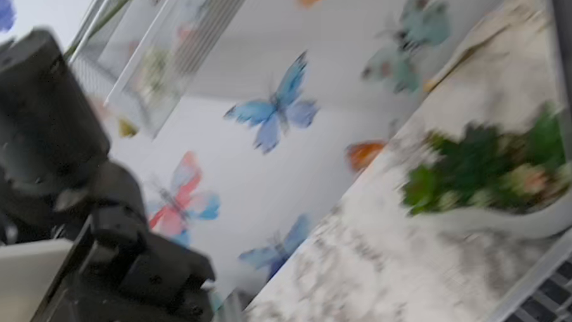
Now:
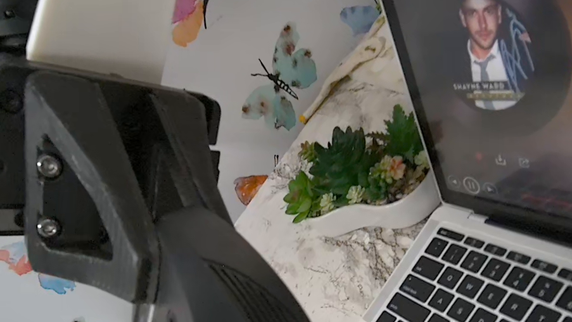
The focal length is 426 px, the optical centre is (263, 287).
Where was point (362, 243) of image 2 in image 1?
[481, 246]
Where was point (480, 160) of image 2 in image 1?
out of view
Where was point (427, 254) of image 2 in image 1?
[555, 276]
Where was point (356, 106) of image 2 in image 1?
[494, 77]
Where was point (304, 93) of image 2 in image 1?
[433, 53]
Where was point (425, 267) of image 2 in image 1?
[552, 290]
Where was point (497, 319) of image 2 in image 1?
out of view
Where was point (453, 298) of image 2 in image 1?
out of view
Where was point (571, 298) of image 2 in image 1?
out of view
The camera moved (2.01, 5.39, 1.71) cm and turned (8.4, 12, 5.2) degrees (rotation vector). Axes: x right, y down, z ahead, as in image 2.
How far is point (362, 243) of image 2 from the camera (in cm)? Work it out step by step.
Same point in image 1: (481, 246)
Lens distortion: small
Without the rotation = (481, 246) rotated by (-8.4, -12, -5.2) degrees = (376, 295)
Disparity in y = 295 − 243 = 52 px
Pixels from centre = 295 − 287 = 8 px
Depth = (focal length × move down − pixels from centre × move ahead) ÷ disparity = (426 × 5.39 − 8 × 1.71) ÷ 52 = (2296.14 − 13.68) ÷ 52 = 2282.46 ÷ 52 = 43.9 cm
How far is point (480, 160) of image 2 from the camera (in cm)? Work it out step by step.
Same point in image 1: out of view, so can't triangulate
Depth by eye ≈ 31.2 cm
